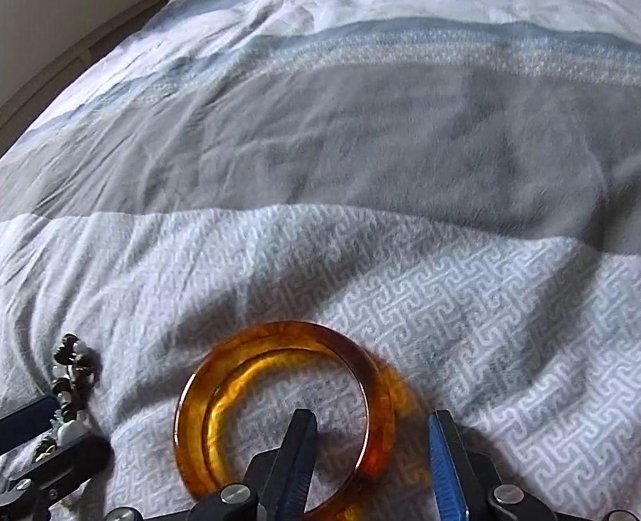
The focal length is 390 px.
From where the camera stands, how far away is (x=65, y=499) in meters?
0.117

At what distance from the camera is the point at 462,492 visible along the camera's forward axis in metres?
0.066

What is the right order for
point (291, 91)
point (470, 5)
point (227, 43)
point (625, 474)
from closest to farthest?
1. point (625, 474)
2. point (291, 91)
3. point (470, 5)
4. point (227, 43)

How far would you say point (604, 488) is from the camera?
2.88 inches

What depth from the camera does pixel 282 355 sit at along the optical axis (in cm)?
13.4

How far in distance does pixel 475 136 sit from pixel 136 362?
0.612ft

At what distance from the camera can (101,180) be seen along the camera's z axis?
26.9 cm

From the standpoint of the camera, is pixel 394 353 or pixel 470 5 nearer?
pixel 394 353

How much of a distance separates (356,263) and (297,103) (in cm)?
14.3

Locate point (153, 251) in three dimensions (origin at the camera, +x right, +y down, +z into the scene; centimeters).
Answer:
(-8.6, -0.7, 18.8)

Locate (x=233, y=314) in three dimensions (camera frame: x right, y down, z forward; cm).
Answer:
(-3.4, 2.0, 14.6)

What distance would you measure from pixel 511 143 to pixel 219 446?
0.592ft

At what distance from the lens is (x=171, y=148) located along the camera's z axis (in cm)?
25.2

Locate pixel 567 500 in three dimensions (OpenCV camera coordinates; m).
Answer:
(0.067, 0.065, 0.076)

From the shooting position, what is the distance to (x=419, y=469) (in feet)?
0.323

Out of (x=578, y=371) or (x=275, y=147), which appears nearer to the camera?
(x=578, y=371)

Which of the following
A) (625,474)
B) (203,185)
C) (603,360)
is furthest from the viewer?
(203,185)

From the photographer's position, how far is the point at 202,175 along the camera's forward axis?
0.707 ft

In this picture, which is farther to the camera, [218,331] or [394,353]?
[218,331]

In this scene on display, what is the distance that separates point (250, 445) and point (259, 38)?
0.408 metres

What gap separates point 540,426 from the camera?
9.3 cm

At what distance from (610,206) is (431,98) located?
0.118 m

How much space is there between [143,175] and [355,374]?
0.675ft
